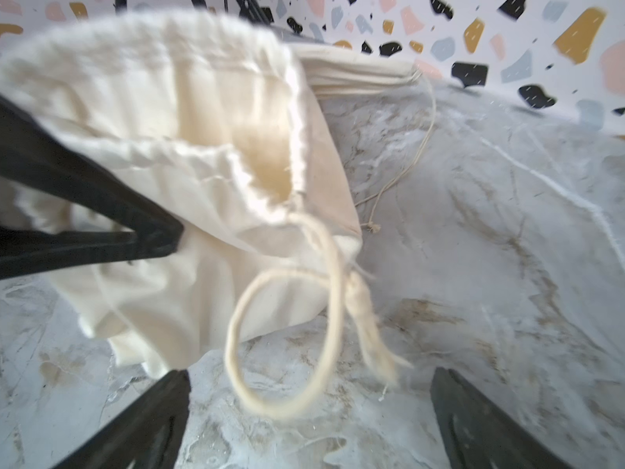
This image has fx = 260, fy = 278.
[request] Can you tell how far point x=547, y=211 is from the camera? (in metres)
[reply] 0.284 m
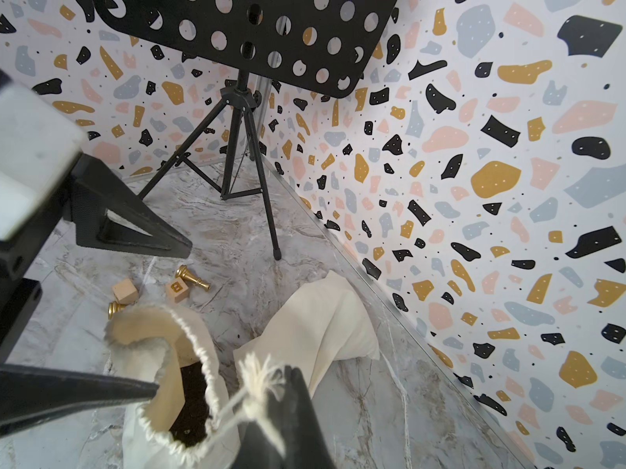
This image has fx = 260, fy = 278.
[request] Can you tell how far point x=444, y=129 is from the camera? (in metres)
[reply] 0.495 m
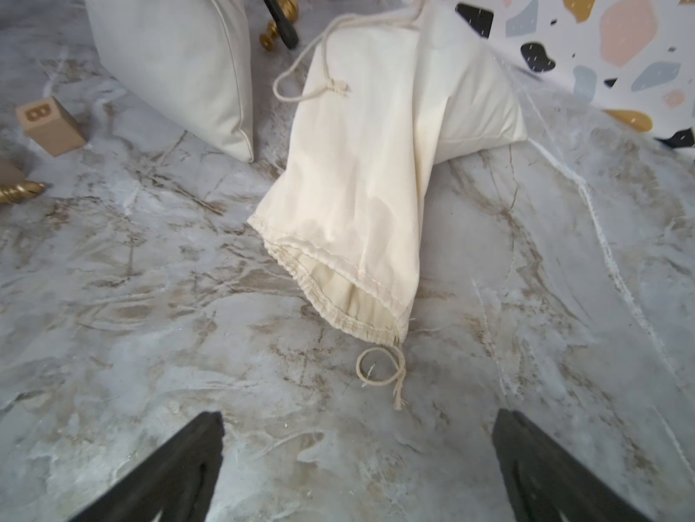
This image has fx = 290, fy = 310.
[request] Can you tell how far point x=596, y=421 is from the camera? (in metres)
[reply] 0.206 m
